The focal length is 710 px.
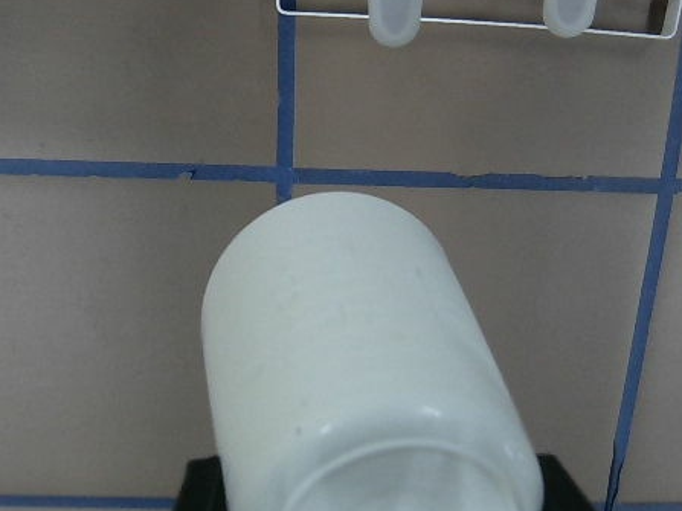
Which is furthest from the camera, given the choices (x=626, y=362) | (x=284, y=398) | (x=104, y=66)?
(x=626, y=362)

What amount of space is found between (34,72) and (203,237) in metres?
0.138

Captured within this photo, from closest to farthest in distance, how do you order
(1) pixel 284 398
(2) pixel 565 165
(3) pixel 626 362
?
(1) pixel 284 398
(2) pixel 565 165
(3) pixel 626 362

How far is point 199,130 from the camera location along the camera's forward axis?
42.0 cm

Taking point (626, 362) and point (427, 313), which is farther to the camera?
point (626, 362)

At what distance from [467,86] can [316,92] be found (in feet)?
0.294

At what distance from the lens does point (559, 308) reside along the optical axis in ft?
1.538

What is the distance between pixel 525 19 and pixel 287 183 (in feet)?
0.554

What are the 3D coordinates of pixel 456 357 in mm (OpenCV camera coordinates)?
(21, 19, 131)

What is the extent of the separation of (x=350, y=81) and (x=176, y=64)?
10.2 cm

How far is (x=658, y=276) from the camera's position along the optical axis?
465mm

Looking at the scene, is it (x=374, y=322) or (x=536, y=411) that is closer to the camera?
(x=374, y=322)

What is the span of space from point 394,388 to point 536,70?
1.132ft

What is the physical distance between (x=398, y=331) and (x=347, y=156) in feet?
1.010

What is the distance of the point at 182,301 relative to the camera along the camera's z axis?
0.454m

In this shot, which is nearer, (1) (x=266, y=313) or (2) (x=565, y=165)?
(1) (x=266, y=313)

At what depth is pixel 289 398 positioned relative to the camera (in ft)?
0.402

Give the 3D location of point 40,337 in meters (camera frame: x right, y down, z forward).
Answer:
(-0.195, 0.053, 0.457)

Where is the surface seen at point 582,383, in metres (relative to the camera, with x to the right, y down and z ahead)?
(0.163, 0.086, 0.487)

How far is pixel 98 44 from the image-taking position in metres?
0.402

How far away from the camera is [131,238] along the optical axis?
439 millimetres

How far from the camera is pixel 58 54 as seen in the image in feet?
1.320

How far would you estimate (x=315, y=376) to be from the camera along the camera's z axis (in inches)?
4.87
